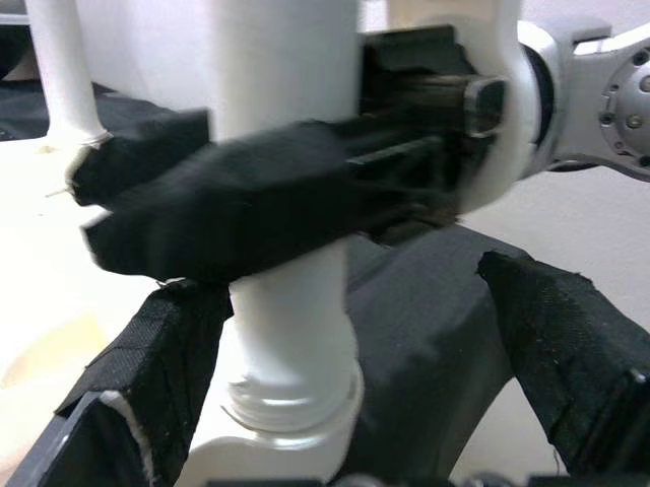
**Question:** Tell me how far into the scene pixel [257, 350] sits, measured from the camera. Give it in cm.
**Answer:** Approx. 12.6 centimeters.

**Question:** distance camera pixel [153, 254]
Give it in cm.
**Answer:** Approx. 8.1 centimeters.

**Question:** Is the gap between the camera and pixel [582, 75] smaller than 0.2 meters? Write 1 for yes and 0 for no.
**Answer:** 1

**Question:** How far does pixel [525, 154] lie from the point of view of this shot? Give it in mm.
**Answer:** Approx. 119 millimeters.

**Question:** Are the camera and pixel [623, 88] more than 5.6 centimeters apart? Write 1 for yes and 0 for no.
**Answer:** 1

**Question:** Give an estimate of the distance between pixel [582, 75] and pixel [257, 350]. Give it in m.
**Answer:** Approx. 0.148 meters.

